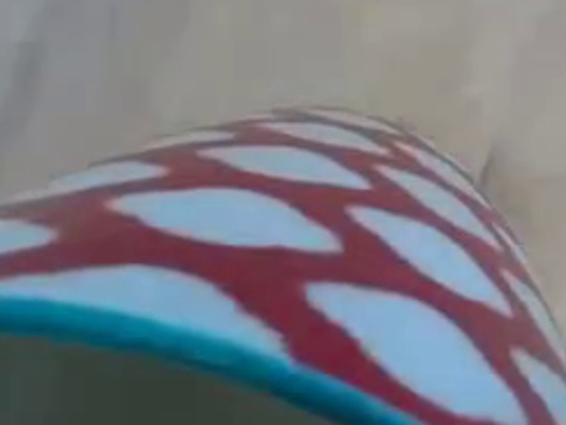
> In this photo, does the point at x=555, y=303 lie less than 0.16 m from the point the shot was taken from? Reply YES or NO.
NO
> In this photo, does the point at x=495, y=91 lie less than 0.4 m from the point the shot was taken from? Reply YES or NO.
YES
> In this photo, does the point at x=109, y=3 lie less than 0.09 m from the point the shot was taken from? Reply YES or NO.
NO
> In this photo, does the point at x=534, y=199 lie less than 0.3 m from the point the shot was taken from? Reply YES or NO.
YES
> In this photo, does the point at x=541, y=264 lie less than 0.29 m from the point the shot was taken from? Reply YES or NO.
YES
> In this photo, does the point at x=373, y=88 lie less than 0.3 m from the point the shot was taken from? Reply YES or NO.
YES
